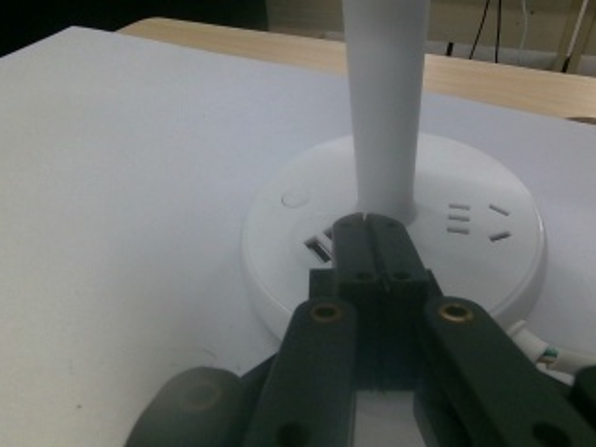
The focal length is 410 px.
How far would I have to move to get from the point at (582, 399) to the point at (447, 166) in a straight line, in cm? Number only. 12.7
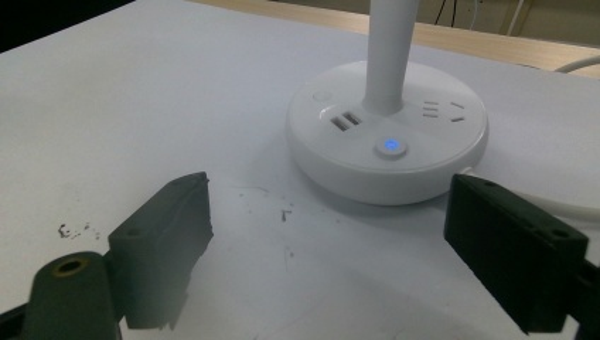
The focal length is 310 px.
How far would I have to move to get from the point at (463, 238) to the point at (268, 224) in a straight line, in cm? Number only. 10.1
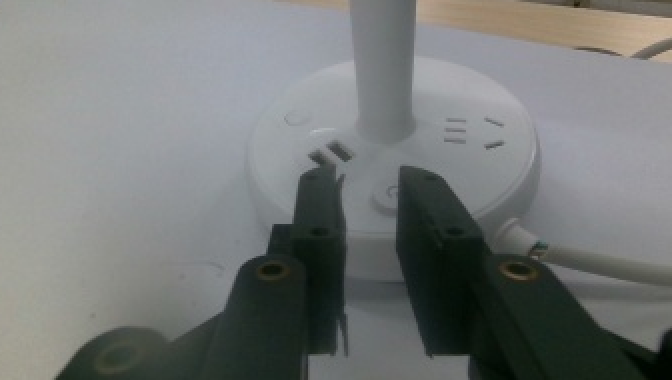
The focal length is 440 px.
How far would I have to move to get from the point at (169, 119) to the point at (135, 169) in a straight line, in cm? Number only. 4.2
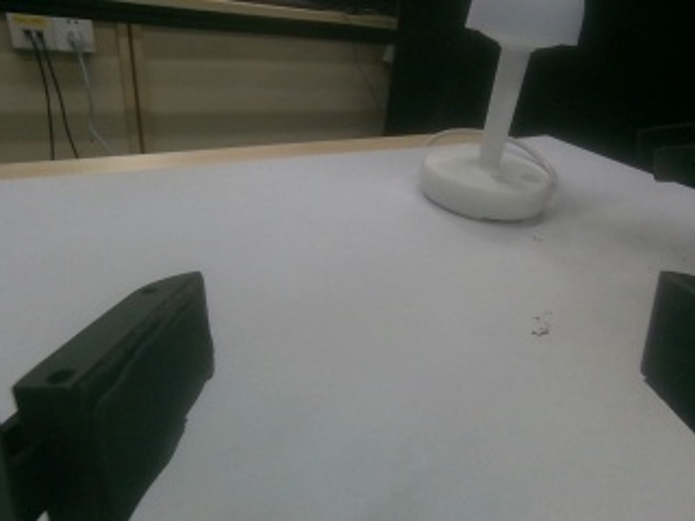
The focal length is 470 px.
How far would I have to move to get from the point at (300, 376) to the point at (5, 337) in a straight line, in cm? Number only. 13.5
